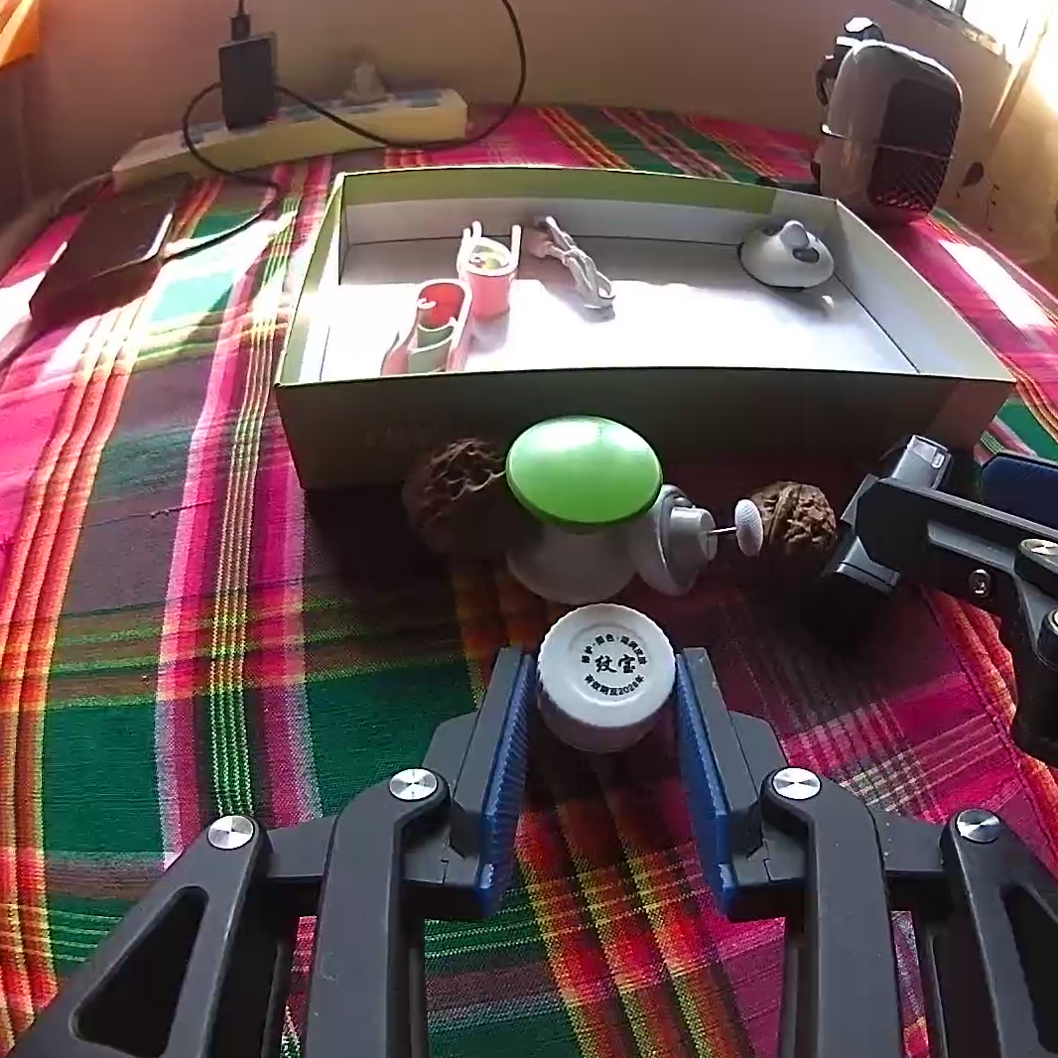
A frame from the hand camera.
**Question:** How wide must the gripper open to fit around the small white bottle at pixel (605, 674) in centimetres?
**Answer:** I'd estimate 2.5cm.

**Question:** Roughly how far is the white clip at pixel (581, 260) from the grey knob at pixel (789, 252) in the actual scene in centimetres?
**Answer:** Looks like 10.0cm.

**Question:** Depth comparison between the small white bottle at pixel (605, 674) and the white clip at pixel (581, 260): which is farther?
**Answer:** The white clip is the farther one.

